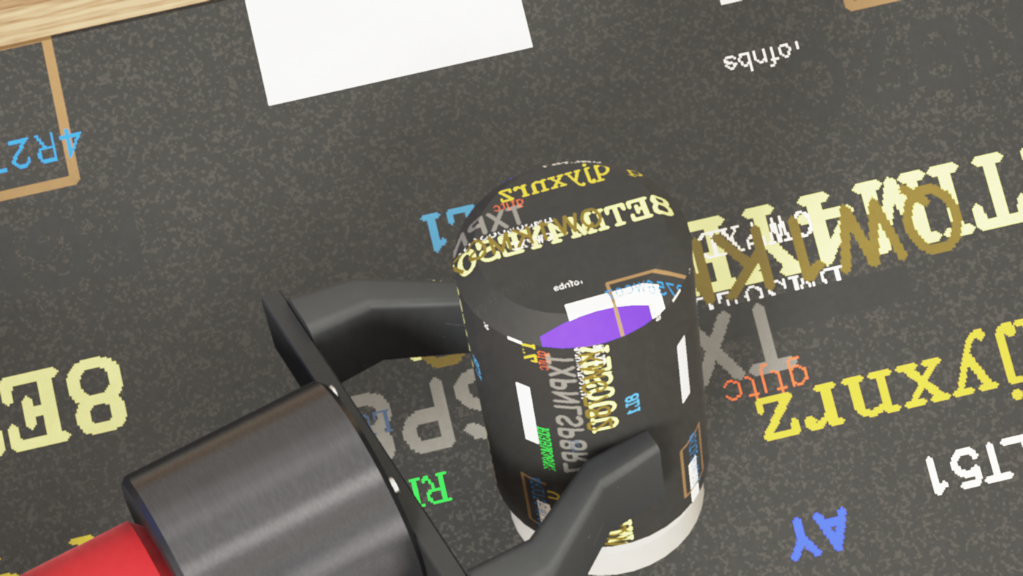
* **estimated depth of the jar at 586,343:** 64.6 centimetres
* **the spot at pixel 769,302 depth estimate:** 82.0 centimetres
* **closest to lens, the spot at pixel 630,129 or the spot at pixel 287,422:** The spot at pixel 287,422
* **the spot at pixel 438,305 camera distance:** 71.1 centimetres
* **the spot at pixel 313,411 distance to camera:** 66.9 centimetres
